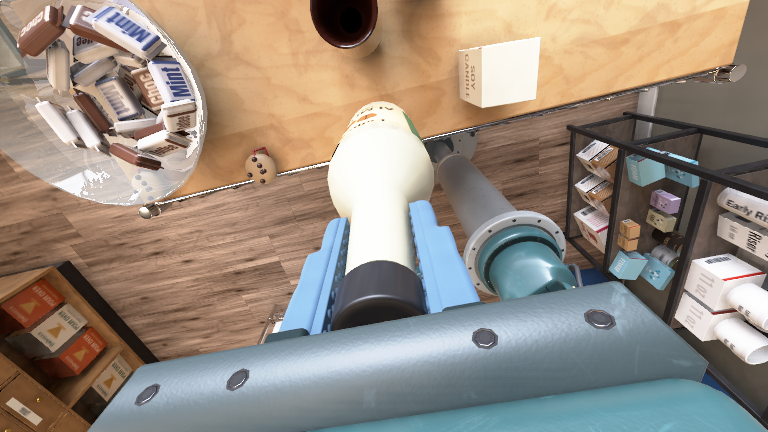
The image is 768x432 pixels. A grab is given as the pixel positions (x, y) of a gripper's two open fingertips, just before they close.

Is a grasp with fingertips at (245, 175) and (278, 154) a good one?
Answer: Yes

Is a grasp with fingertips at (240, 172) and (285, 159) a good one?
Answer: Yes

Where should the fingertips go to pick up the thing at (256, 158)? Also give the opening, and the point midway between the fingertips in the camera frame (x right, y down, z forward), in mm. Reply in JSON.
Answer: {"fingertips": [[244, 148], [279, 183]], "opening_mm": 70, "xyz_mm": [-185, -76, 451]}

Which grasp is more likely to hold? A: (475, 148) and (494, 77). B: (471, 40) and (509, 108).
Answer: B

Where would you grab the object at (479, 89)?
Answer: [[498, 113], [499, 28]]

